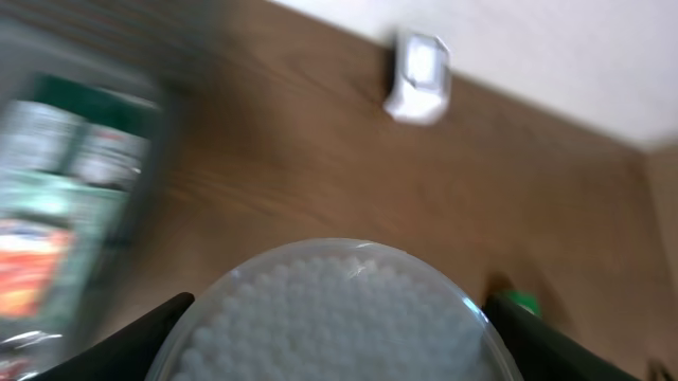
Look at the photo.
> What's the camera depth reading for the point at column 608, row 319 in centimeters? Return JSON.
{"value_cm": 69.4}
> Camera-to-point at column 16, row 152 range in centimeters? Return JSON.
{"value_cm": 33.4}
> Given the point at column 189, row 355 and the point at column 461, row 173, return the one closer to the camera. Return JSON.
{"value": "point at column 189, row 355"}
